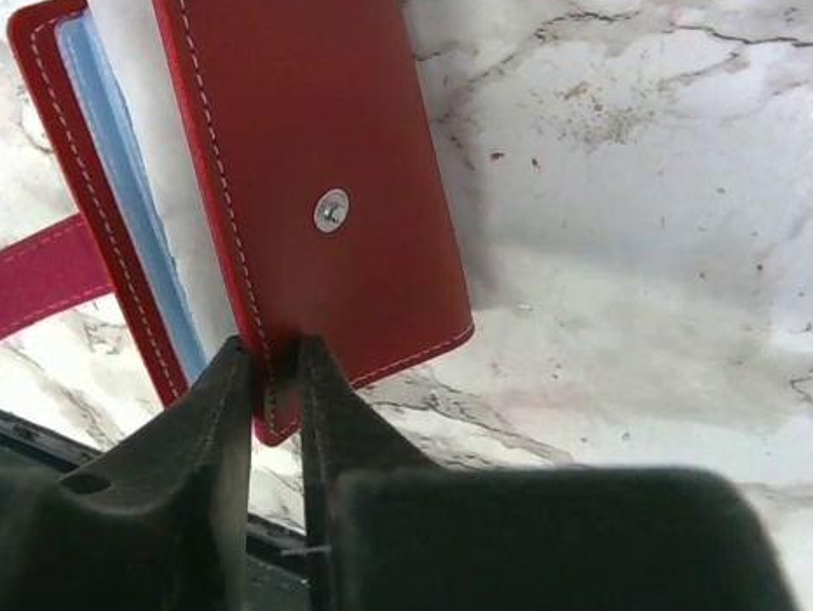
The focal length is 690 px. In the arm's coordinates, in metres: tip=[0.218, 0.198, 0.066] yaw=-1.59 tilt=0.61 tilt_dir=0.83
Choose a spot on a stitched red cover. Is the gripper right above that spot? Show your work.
Stitched red cover: pixel (304, 135)
Going straight down, the gripper lands at: (282, 351)
Offset right in the picture ~ 0.003 m
Offset up in the picture ~ 0.047 m
Picture right, in the arm's axes = (cos(yaw), sin(yaw)) = (cos(-1.59), sin(-1.59)) = (-0.019, -1.000)
Picture up, in the arm's axes = (-sin(yaw), cos(yaw)) = (1.000, -0.019)
Move = offset right * picture right + offset up * picture up = 0.003 * (-0.019, -1.000) + 0.047 * (1.000, -0.019) = (0.047, -0.004) m
New position = tip + move = (0.218, 0.198) + (0.047, -0.004) = (0.265, 0.194) m
Length of the move = sqrt(0.047**2 + (-0.004)**2) = 0.047 m
Lined up (within 0.02 m)? 0.047 >= 0.02, so no
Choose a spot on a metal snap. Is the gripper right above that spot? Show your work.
Metal snap: pixel (334, 210)
Going straight down, the gripper lands at: (282, 351)
Offset right in the picture ~ 0.008 m
Offset up in the picture ~ 0.031 m
Picture right, in the arm's axes = (cos(yaw), sin(yaw)) = (cos(-1.59), sin(-1.59)) = (-0.019, -1.000)
Picture up, in the arm's axes = (-sin(yaw), cos(yaw)) = (1.000, -0.019)
Move = offset right * picture right + offset up * picture up = 0.008 * (-0.019, -1.000) + 0.031 * (1.000, -0.019) = (0.031, -0.009) m
New position = tip + move = (0.218, 0.198) + (0.031, -0.009) = (0.249, 0.189) m
Length of the move = sqrt(0.031**2 + (-0.009)**2) = 0.032 m
Lined up (within 0.02 m)? 0.032 >= 0.02, so no
